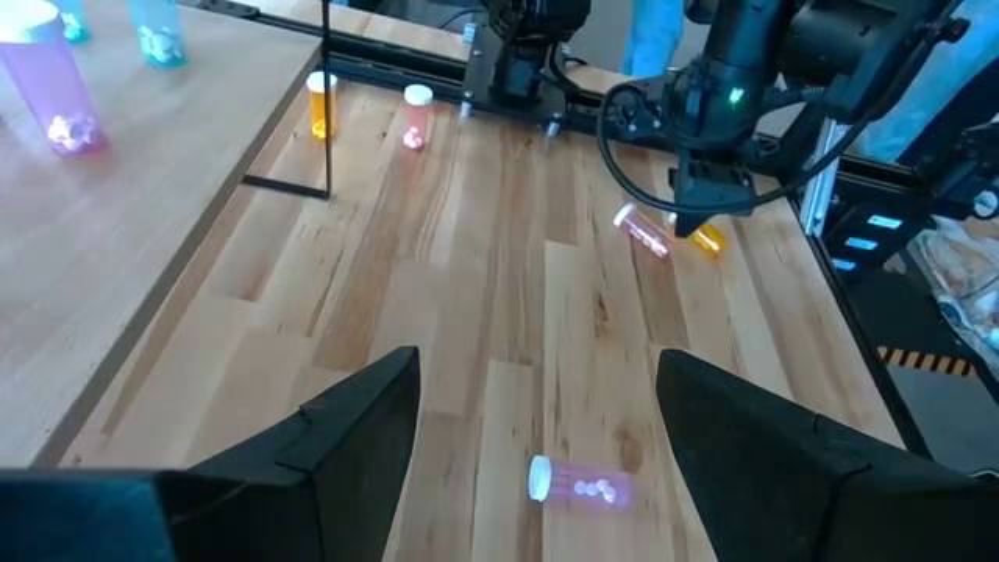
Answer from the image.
Measured from the fingertips, the white ribbed cap seen at <42, 24> is 24 cm away.
